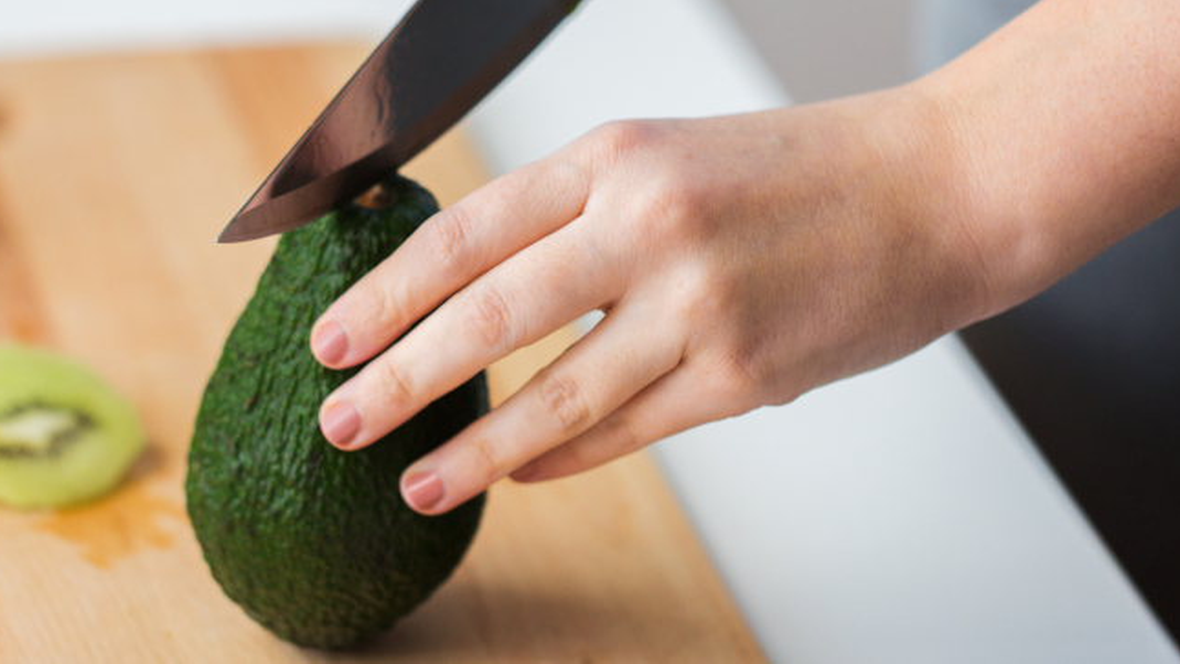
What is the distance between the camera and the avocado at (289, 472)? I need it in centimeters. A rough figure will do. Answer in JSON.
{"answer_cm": 57}

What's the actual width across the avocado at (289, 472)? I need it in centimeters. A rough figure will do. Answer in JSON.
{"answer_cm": 7}

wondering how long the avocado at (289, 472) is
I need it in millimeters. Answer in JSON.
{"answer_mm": 105}

